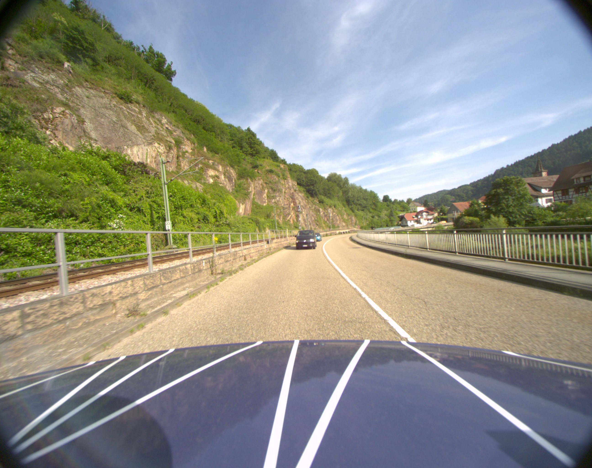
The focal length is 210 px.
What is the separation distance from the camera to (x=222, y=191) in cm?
4362

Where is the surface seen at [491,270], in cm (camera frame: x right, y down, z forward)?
(619, 110, 663)

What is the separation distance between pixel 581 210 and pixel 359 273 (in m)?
53.2

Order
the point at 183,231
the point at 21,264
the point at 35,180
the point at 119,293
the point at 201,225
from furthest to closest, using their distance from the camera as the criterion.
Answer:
the point at 201,225, the point at 183,231, the point at 35,180, the point at 21,264, the point at 119,293

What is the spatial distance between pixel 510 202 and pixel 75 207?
6766 cm

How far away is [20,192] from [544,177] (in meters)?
107

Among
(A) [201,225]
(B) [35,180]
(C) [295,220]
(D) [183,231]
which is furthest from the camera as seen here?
(C) [295,220]

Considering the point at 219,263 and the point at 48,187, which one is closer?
the point at 219,263

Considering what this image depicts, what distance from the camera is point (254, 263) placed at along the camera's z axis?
38.5 feet

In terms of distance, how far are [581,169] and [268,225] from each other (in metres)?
76.6

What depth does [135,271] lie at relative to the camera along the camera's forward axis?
8.31 meters

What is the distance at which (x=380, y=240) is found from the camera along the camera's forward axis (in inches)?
845

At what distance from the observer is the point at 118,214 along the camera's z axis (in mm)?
15909

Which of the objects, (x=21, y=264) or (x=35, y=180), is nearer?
(x=21, y=264)

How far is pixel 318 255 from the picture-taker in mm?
15199

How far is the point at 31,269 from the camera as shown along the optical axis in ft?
26.8

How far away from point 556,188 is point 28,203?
9131cm

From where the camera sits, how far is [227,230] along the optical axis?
2776 centimetres

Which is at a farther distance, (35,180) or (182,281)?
(35,180)

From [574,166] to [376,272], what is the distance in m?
82.6

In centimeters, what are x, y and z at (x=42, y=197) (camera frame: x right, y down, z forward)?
(-1452, -222, 1183)

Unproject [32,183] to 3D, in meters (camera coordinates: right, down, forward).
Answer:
(-15.01, -3.01, 11.77)

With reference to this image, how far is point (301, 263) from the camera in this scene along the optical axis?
459 inches
